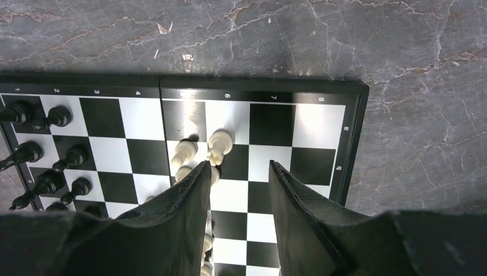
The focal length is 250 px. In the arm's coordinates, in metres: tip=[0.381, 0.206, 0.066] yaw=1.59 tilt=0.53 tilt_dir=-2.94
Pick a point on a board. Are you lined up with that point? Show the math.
Board: pixel (291, 119)
Where the gripper would land: (244, 144)
Gap right in the image ≈ 0.032 m
Gap up in the image ≈ 0.020 m
Image right, in the arm's axes = (cos(yaw), sin(yaw)) = (cos(1.59), sin(1.59)) = (-0.019, 1.000)
Image up, in the arm's axes = (-sin(yaw), cos(yaw)) = (-1.000, -0.019)
Move = gap right × image right + gap up × image up = 0.032 × (-0.019, 1.000) + 0.020 × (-1.000, -0.019) = (-0.021, 0.032) m
New position = tip + move = (0.381, 0.206) + (-0.021, 0.032) = (0.360, 0.238) m
Distance to move = √((-0.021)² + 0.032²) = 0.038 m
Lined up (within 0.02 m)? 0.038 ≥ 0.02, so no
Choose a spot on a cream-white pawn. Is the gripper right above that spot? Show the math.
Cream-white pawn: pixel (220, 142)
Where the gripper would land: (244, 144)
Gap right in the image ≈ -0.017 m
Gap up in the image ≈ 0.004 m
Image right, in the arm's axes = (cos(yaw), sin(yaw)) = (cos(1.59), sin(1.59)) = (-0.019, 1.000)
Image up, in the arm's axes = (-sin(yaw), cos(yaw)) = (-1.000, -0.019)
Move = gap right × image right + gap up × image up = -0.017 × (-0.019, 1.000) + 0.004 × (-1.000, -0.019) = (-0.004, -0.017) m
New position = tip + move = (0.381, 0.206) + (-0.004, -0.017) = (0.377, 0.189) m
Distance to move = √((-0.004)² + (-0.017)²) = 0.017 m
Lined up (within 0.02 m)? 0.017 < 0.02, so yes
